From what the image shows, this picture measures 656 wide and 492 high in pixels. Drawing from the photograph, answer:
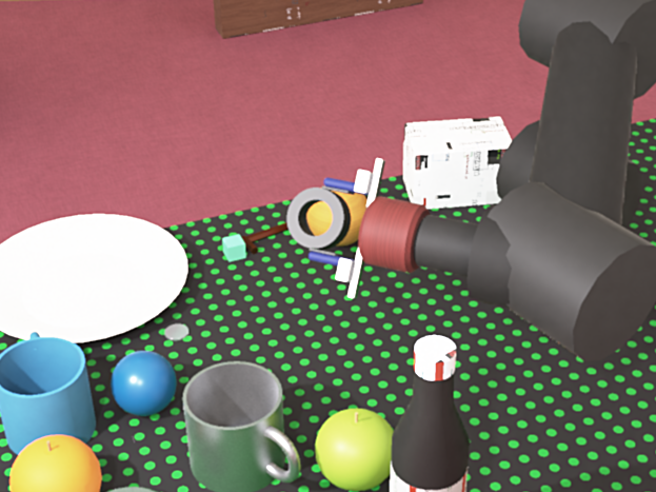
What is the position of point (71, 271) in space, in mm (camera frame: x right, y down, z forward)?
(-287, 28, 1312)

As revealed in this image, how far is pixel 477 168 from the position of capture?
1.384m

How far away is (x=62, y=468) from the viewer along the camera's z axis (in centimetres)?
98.6

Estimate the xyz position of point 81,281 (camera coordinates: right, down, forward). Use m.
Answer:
(-0.272, 0.039, 1.296)

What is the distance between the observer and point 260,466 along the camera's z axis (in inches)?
40.78

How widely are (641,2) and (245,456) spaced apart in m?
0.548

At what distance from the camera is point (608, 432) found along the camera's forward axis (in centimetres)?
110.3

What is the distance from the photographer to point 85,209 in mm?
2674

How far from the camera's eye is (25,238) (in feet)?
4.382

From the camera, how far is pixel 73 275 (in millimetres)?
1306

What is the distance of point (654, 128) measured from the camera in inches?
61.40

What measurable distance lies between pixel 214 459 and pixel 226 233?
0.404 metres

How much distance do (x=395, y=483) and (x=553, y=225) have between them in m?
0.235

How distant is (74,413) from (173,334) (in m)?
0.180

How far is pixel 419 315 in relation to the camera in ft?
4.093

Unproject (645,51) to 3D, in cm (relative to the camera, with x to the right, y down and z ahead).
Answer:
(30.4, -18.6, 112.0)

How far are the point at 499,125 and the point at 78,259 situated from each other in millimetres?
521
